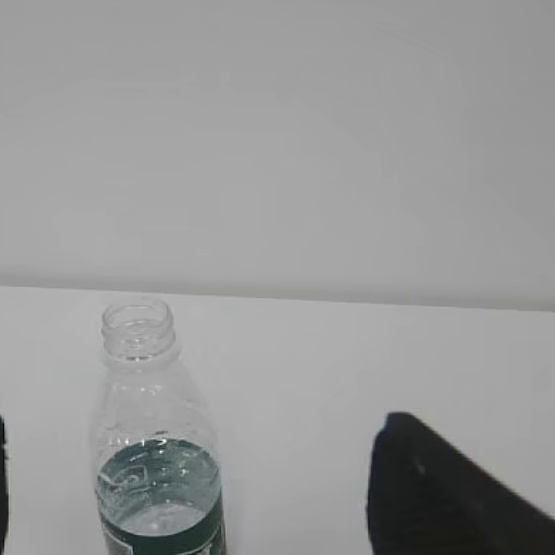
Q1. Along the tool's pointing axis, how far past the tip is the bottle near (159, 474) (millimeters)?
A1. 140 mm

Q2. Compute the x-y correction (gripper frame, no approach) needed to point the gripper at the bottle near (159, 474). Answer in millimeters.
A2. left by 8 mm, down by 121 mm

